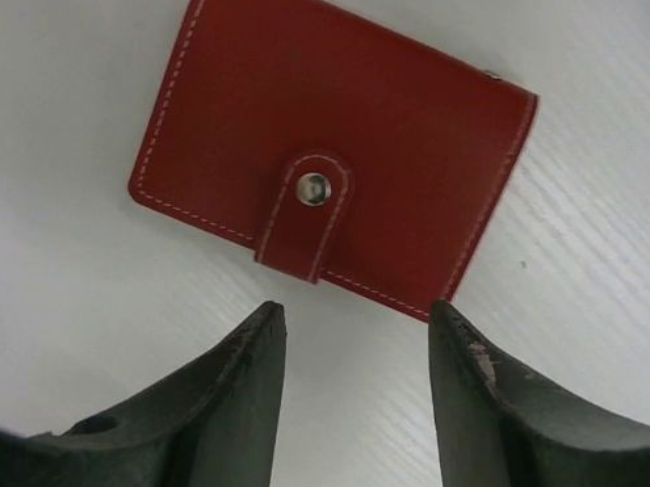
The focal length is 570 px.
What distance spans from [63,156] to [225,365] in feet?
0.411

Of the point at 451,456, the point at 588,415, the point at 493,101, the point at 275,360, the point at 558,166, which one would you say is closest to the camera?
the point at 588,415

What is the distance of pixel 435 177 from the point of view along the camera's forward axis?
165 millimetres

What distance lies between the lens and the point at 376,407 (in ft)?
0.650

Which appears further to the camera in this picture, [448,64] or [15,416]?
[15,416]

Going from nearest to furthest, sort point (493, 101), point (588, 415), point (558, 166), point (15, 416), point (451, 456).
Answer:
point (588, 415)
point (451, 456)
point (493, 101)
point (558, 166)
point (15, 416)

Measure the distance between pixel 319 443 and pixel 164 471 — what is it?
152 mm

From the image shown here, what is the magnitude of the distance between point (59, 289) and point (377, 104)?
12.4 centimetres

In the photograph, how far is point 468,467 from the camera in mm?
86

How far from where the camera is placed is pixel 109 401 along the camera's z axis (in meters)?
0.202

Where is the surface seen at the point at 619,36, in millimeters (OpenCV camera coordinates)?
(95, -67, 177)

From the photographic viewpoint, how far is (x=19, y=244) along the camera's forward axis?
196 millimetres

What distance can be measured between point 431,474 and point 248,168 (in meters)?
0.125

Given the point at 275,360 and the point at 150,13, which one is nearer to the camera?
the point at 275,360

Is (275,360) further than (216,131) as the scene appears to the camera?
No

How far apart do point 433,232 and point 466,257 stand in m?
0.013

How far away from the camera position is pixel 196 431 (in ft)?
0.231

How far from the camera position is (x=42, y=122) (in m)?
0.190

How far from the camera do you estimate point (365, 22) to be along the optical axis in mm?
166

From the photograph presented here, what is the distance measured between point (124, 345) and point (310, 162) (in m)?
0.094

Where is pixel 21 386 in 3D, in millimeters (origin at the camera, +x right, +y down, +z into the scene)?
(-105, 50, 203)

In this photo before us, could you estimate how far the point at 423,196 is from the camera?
0.544 ft

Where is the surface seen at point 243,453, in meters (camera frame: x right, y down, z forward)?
(-0.013, 0.034, 0.092)
